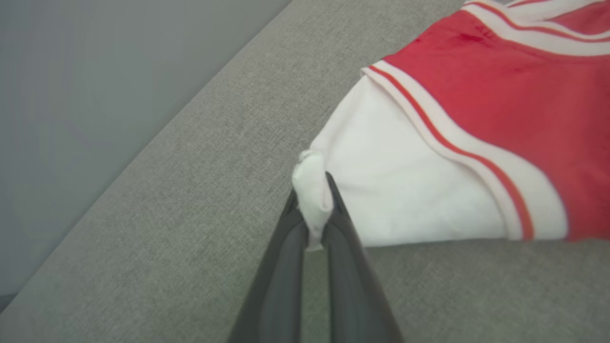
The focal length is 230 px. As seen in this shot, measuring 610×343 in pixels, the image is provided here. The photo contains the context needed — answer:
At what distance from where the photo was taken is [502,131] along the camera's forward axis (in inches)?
4.16

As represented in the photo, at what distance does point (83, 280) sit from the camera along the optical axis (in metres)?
0.138

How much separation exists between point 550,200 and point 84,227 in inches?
10.35

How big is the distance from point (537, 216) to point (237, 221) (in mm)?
136

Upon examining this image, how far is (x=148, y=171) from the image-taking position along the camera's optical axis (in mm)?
160

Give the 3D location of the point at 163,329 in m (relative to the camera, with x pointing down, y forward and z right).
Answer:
(0.087, 0.118, -0.074)

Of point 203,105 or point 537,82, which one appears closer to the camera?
point 537,82

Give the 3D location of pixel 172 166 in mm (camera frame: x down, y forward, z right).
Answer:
(2, 156, -89)

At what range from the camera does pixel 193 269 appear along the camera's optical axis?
0.413ft

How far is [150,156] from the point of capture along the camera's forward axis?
0.169 metres

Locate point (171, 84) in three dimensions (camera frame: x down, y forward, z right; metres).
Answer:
(-0.116, 0.333, -0.193)

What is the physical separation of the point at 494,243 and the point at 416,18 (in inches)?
5.92

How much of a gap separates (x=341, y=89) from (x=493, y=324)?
0.468 ft

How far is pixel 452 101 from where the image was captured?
12.1 cm

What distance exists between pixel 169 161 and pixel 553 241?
22.0 cm

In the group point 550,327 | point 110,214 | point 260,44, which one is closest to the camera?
point 550,327

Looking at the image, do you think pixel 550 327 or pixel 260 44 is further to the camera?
pixel 260 44

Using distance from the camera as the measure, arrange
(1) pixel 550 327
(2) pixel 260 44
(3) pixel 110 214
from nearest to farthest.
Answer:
(1) pixel 550 327 → (3) pixel 110 214 → (2) pixel 260 44

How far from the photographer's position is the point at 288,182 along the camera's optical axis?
0.439 ft

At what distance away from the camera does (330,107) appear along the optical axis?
146mm

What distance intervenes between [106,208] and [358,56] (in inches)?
8.03

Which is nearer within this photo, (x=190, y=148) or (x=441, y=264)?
(x=441, y=264)
